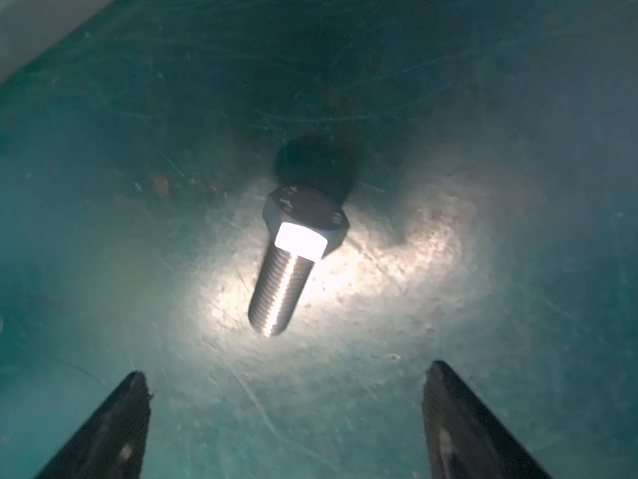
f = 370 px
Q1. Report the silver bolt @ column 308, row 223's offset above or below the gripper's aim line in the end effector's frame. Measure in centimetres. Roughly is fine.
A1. 3 cm up

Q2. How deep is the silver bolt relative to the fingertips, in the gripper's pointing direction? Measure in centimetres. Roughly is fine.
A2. about 3 cm

